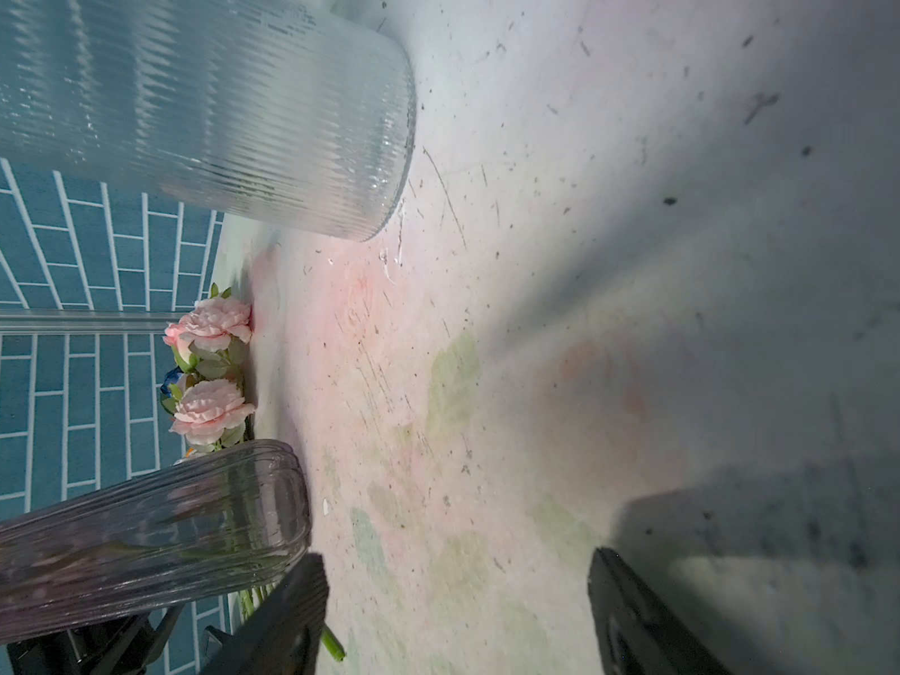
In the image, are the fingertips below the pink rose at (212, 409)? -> yes
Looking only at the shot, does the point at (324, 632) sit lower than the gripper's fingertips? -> yes
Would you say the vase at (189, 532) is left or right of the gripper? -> left
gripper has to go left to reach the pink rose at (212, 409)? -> yes
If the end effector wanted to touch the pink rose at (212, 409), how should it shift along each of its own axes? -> 9.7 inches to the left, 5.6 inches down, 10.4 inches forward
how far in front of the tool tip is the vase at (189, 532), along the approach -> 4.6 inches
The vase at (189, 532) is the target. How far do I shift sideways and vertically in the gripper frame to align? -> 7.1 inches to the left, 5.4 inches down
